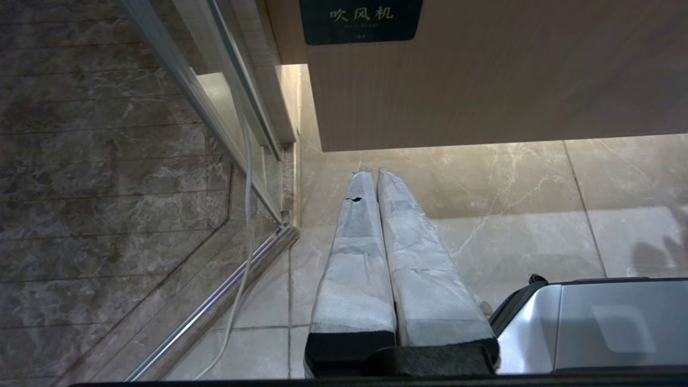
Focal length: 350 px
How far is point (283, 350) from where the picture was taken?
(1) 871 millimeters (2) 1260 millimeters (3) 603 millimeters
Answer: (3) 603 millimeters
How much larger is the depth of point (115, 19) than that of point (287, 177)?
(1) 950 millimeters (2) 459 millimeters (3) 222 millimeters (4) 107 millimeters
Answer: (4) 107 millimeters
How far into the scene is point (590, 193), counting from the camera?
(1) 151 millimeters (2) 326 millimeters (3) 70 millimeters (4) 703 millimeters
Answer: (4) 703 millimeters
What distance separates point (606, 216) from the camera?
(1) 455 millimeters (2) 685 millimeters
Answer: (2) 685 millimeters
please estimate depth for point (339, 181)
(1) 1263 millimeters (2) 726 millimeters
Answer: (2) 726 millimeters
